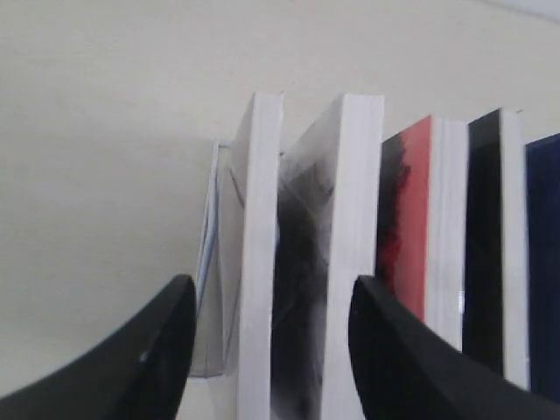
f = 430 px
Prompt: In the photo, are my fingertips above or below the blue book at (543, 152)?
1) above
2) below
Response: 2

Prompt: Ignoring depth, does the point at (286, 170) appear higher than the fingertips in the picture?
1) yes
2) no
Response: 1

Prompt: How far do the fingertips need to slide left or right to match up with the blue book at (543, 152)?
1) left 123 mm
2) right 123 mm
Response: 2

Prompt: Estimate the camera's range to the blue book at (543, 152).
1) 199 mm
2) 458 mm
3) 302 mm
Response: 1

